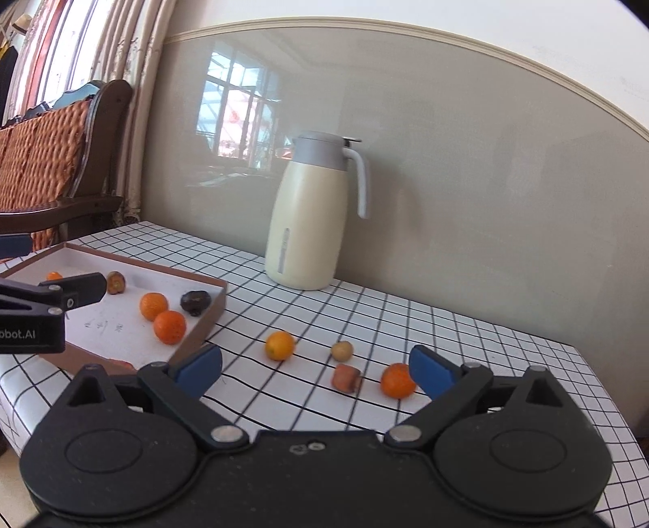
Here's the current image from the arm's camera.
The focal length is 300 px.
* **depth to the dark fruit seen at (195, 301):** 15 inches
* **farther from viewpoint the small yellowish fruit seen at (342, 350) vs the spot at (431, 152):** the spot at (431, 152)
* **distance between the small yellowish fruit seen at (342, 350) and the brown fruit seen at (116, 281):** 13 inches
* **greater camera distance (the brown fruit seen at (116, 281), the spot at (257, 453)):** the brown fruit seen at (116, 281)
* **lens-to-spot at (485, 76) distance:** 17 inches
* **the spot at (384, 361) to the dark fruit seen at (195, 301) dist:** 10 inches
